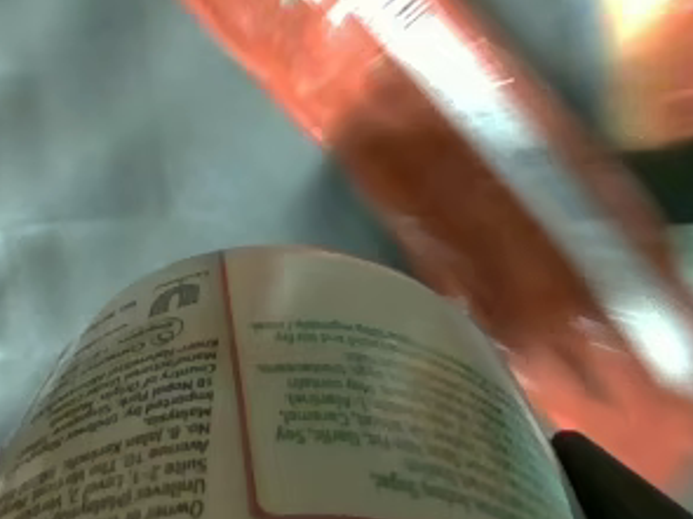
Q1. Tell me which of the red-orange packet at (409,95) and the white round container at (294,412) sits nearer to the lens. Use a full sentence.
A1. In the depth comparison of the red-orange packet at (409,95) and the white round container at (294,412), the closer one is the white round container.

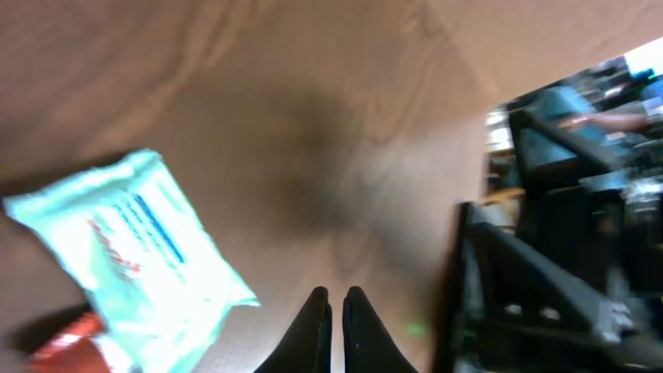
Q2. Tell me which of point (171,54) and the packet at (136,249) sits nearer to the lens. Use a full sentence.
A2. In the depth comparison of point (171,54) and the packet at (136,249), the closer one is the packet at (136,249).

